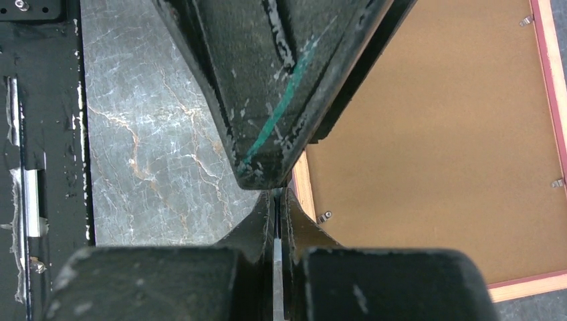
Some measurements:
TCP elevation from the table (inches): 6.7
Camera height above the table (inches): 12.6
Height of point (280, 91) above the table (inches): 10.0
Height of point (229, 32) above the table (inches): 10.0
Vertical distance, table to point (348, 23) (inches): 10.5
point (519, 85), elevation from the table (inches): 0.0
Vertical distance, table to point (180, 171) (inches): 0.0
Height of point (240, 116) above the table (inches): 9.7
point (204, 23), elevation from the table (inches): 10.0
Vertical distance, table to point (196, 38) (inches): 9.9
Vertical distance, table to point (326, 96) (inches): 10.1
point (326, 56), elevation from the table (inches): 10.3
